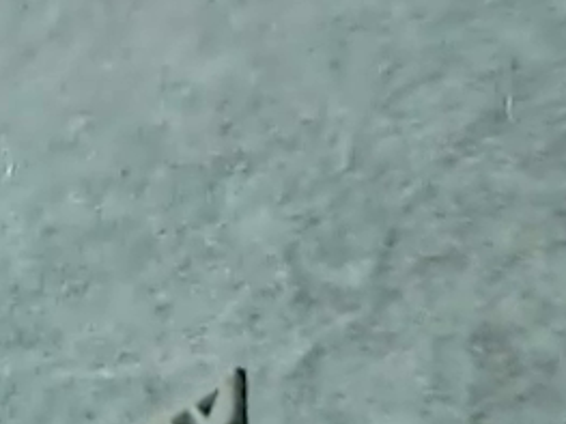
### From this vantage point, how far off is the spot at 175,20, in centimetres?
38.0cm.

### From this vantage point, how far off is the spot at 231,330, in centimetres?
27.5cm.

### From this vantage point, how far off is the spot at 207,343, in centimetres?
27.4cm.

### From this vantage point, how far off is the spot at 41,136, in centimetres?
34.7cm.

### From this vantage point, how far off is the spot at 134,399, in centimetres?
26.6cm.

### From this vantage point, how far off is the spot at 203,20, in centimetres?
37.6cm.

